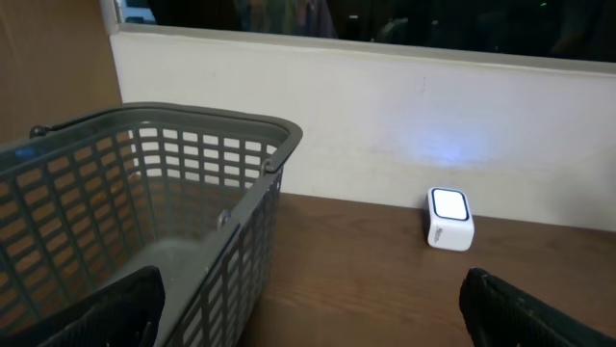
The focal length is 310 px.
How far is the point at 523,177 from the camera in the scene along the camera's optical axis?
720 mm

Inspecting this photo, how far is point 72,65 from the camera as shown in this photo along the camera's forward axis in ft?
2.032

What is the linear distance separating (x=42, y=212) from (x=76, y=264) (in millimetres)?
96

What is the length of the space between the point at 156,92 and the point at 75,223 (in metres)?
0.433

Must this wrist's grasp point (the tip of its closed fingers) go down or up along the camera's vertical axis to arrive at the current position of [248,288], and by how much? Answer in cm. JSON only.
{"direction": "down", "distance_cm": 10.4}

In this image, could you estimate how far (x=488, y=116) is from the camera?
672 mm

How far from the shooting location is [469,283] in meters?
0.092

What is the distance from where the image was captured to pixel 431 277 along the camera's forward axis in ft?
1.910

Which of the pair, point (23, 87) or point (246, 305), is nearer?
point (246, 305)

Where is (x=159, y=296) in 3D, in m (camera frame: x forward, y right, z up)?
(0.096, -0.047, -0.038)

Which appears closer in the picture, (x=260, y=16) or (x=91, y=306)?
(x=91, y=306)

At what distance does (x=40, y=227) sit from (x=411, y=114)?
0.666 m

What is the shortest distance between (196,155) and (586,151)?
2.649 feet

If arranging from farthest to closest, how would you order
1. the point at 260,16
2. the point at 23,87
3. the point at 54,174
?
1. the point at 260,16
2. the point at 23,87
3. the point at 54,174

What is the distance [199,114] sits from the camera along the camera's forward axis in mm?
473

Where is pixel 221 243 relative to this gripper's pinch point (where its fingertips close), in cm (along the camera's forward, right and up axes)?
(12.0, -6.0, -1.4)

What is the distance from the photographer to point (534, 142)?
683mm

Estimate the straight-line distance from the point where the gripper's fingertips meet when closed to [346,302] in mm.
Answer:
461

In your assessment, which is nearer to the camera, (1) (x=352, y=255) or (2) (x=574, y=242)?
(1) (x=352, y=255)

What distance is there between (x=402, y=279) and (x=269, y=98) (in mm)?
475

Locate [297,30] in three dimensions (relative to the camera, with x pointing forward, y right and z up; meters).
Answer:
(0.692, -0.027, 0.318)

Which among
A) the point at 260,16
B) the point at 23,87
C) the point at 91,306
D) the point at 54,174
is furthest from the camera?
the point at 260,16

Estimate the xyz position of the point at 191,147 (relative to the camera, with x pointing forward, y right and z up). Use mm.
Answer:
(519, -198, 43)

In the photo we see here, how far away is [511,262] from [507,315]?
681mm

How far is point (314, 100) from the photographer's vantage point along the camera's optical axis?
0.710 m

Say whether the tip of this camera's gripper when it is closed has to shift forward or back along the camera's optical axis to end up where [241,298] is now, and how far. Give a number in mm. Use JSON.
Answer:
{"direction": "forward", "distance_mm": 251}

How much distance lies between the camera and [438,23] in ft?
2.134
